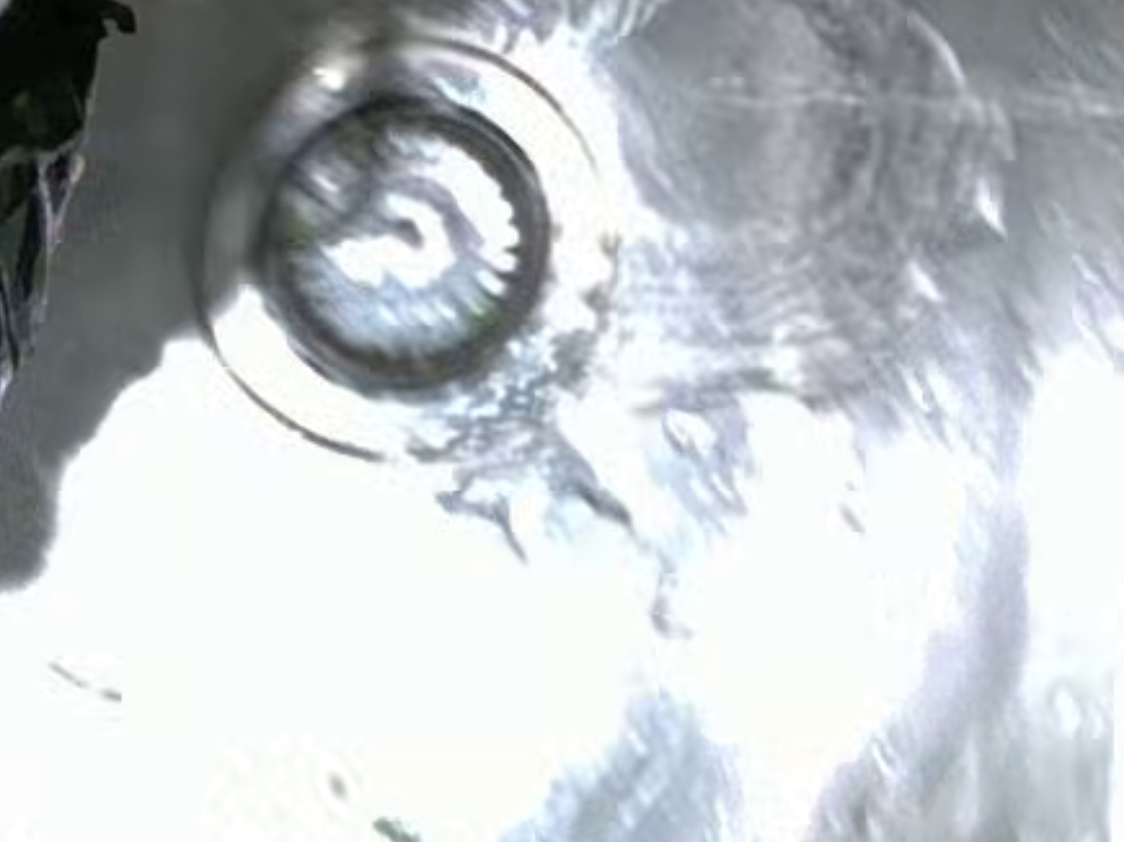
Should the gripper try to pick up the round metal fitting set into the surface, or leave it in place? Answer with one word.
Leave

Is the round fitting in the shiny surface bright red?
No, it's silvery grey.

I'm about to grab the sink drain at column 399, row 249. How wide is it?
About 11.1 cm.

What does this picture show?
It shows a close, overexposed view of a shiny metal surface, apparently a sink basin, with a round drain-like fitting in it and something dark at the left edge.

